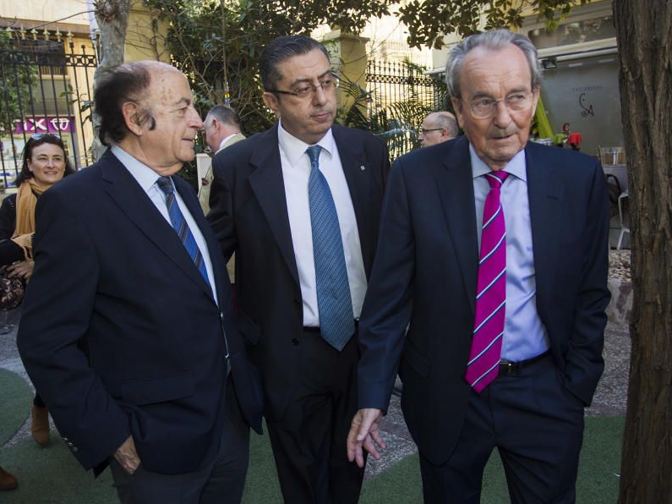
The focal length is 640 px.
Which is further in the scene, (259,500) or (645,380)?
(259,500)

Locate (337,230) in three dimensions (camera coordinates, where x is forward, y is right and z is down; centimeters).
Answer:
(255, 1, -9)

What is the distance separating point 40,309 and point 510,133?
4.81 feet

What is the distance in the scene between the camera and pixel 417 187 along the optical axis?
2.05 meters

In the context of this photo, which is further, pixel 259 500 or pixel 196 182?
pixel 196 182

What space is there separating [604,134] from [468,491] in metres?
9.57

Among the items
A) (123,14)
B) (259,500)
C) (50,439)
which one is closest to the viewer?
(259,500)

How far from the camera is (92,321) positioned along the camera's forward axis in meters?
1.95

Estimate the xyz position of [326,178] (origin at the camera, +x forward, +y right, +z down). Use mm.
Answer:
(2657, -39, -306)

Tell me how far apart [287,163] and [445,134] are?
3161 mm

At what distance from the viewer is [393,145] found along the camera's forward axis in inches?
294

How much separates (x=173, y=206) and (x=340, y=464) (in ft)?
4.39

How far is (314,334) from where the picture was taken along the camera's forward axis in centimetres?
256

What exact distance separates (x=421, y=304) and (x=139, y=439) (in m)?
0.96

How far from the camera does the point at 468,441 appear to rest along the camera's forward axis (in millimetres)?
2070

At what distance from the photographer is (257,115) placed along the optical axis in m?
10.1

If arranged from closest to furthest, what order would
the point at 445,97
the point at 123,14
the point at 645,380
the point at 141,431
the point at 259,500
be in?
1. the point at 141,431
2. the point at 645,380
3. the point at 259,500
4. the point at 123,14
5. the point at 445,97

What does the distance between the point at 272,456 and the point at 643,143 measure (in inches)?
112

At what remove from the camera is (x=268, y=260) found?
2.56 meters

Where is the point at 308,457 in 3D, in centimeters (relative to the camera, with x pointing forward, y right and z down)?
(264, -11, 85)

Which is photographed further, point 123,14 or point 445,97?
point 445,97

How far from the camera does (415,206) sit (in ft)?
6.66

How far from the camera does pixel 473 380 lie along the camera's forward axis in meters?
2.00
